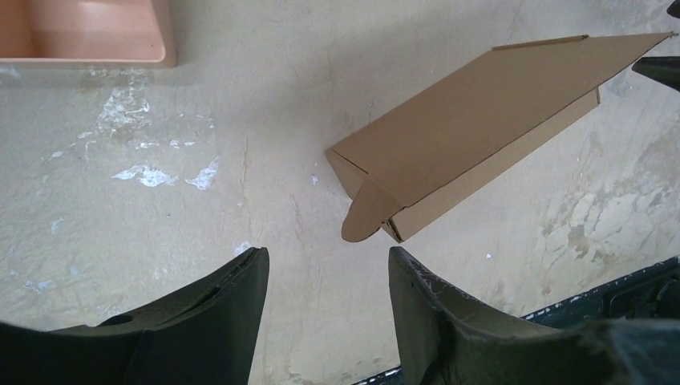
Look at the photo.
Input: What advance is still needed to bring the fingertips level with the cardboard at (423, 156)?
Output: 6.9 cm.
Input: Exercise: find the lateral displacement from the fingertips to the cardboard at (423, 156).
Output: Right by 5.3 cm.
